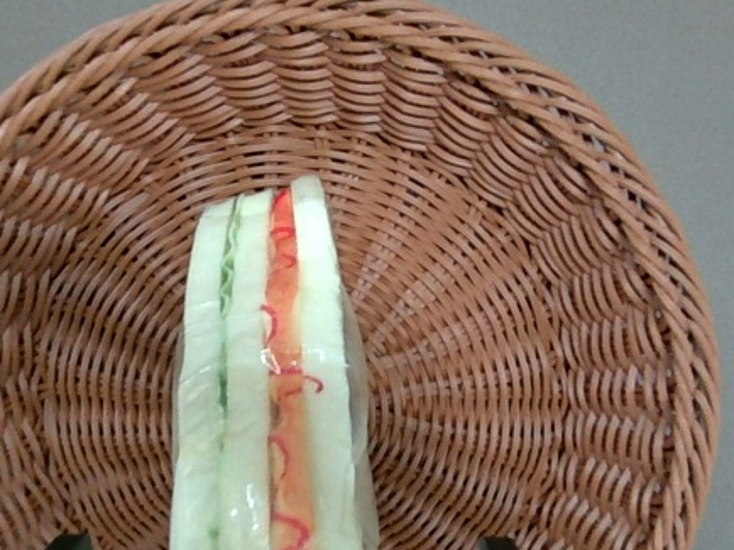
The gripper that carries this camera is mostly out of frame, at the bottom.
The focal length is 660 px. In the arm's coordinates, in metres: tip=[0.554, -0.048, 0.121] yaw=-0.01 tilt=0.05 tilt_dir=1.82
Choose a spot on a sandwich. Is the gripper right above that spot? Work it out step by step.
Sandwich: at (269, 430)
Spot straight below the gripper: (290, 547)
Gap right in the image ~ -0.005 m
Gap up in the image ~ 0.028 m
Image right, in the arm's axes = (cos(yaw), sin(yaw)) = (cos(-0.01), sin(-0.01)) = (1.000, -0.010)
Image up, in the arm's axes = (-sin(yaw), cos(yaw)) = (0.010, 1.000)
Move = gap right * image right + gap up * image up = -0.005 * (1.000, -0.010) + 0.028 * (0.010, 1.000) = (-0.005, 0.028) m
Target = tip + move = (0.554, -0.048) + (-0.005, 0.028) = (0.549, -0.020) m
Distance to move = sqrt((-0.005)**2 + 0.028**2) = 0.028 m
Lined up (within 0.02 m)? 0.028 >= 0.02, so no
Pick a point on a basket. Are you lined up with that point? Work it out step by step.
Basket: at (555, 347)
Spot straight below the gripper: (290, 547)
Gap right in the image ~ 0.100 m
Gap up in the image ~ 0.035 m
Image right, in the arm's axes = (cos(yaw), sin(yaw)) = (cos(-0.01), sin(-0.01)) = (1.000, -0.010)
Image up, in the arm's axes = (-sin(yaw), cos(yaw)) = (0.010, 1.000)
Move = gap right * image right + gap up * image up = 0.100 * (1.000, -0.010) + 0.035 * (0.010, 1.000) = (0.100, 0.034) m
Target = tip + move = (0.554, -0.048) + (0.100, 0.034) = (0.654, -0.014) m
Distance to move = sqrt(0.100**2 + 0.034**2) = 0.106 m
Lined up (within 0.02 m)? 0.106 >= 0.02, so no
